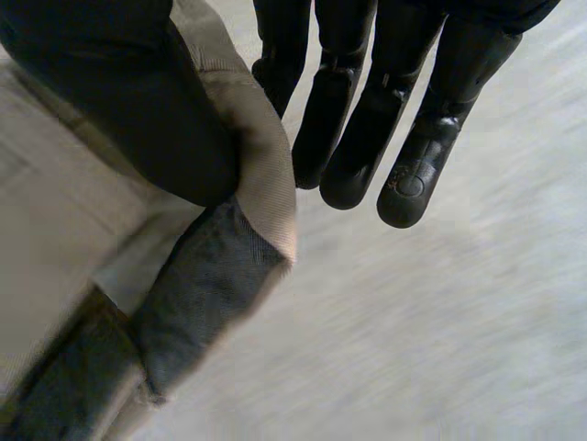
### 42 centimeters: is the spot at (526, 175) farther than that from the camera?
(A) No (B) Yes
(B)

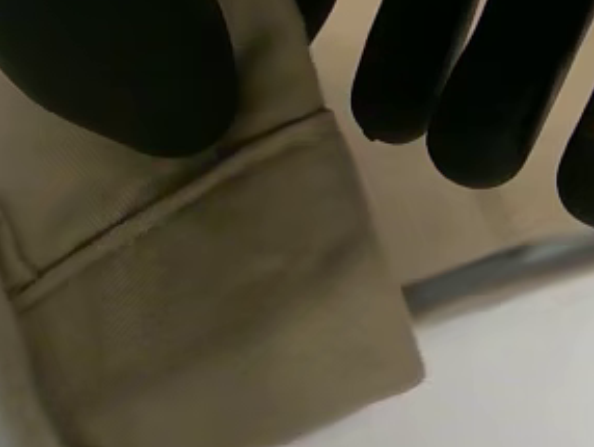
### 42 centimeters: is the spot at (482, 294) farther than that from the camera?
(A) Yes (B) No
(B)

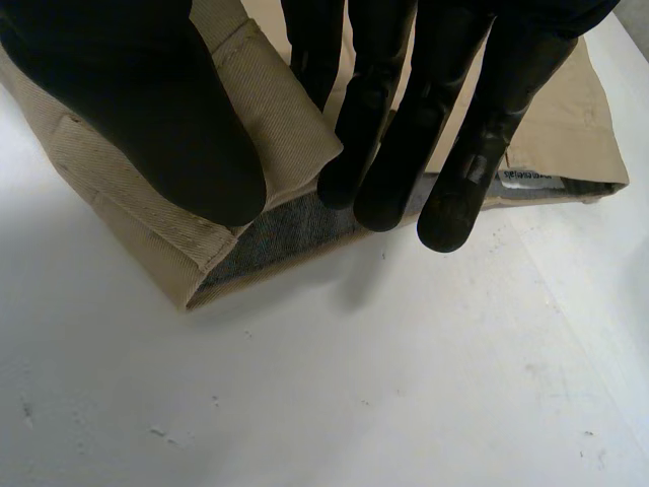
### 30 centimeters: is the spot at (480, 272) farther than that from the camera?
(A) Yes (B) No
(B)

